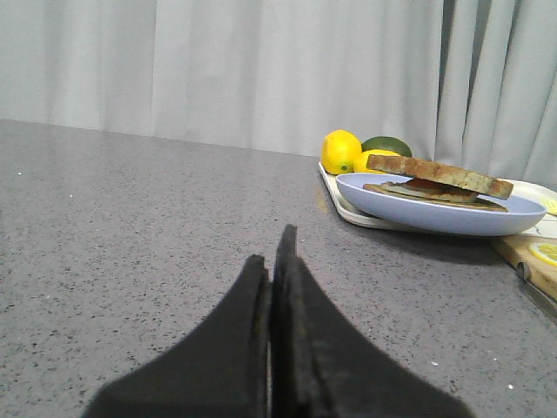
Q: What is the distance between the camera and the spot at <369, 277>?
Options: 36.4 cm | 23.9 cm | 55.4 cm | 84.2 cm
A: 36.4 cm
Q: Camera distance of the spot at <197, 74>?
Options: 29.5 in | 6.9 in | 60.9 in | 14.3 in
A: 29.5 in
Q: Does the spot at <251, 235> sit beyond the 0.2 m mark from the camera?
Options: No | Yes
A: Yes
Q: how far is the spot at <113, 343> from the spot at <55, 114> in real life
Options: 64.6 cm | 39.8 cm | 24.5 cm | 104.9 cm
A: 64.6 cm
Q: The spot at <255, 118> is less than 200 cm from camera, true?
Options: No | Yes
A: Yes
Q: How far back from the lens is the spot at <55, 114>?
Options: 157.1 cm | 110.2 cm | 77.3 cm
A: 77.3 cm
